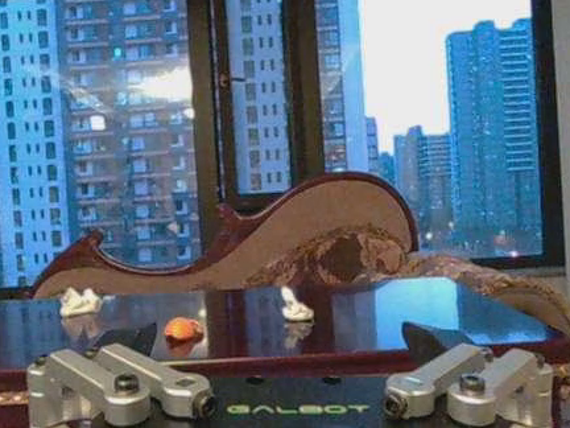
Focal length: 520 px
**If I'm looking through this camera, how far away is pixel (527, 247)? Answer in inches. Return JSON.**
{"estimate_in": 118.4}

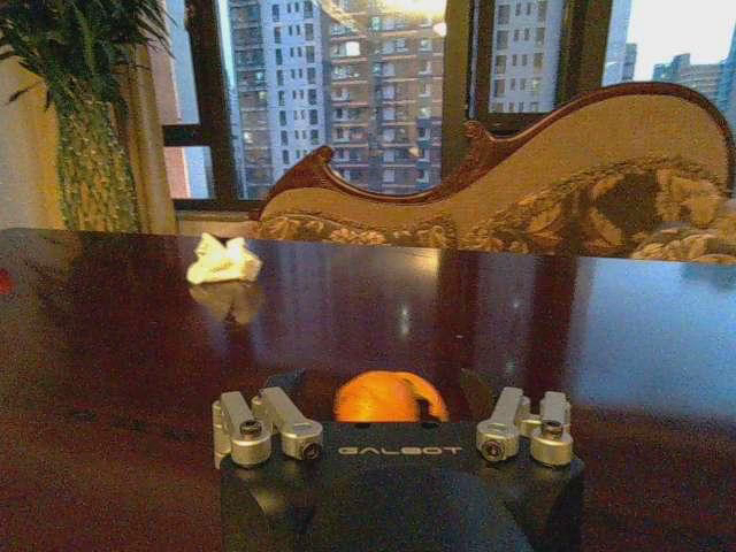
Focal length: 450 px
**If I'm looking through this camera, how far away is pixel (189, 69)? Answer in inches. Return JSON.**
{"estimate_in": 98.5}

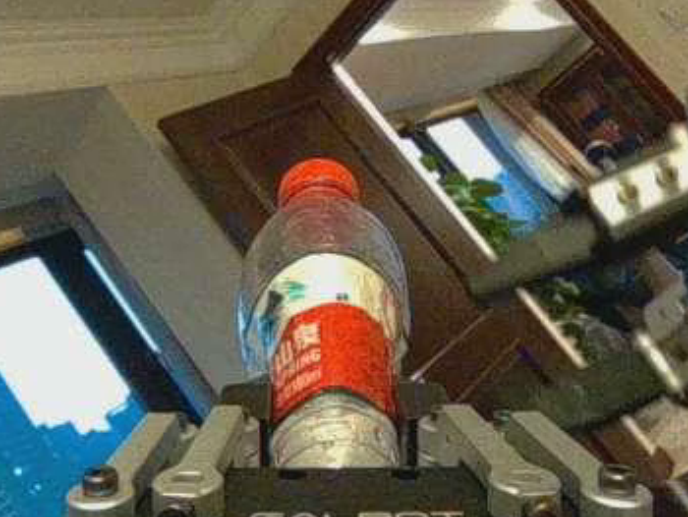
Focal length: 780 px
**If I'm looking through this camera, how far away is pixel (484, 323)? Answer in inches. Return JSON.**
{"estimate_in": 92.1}

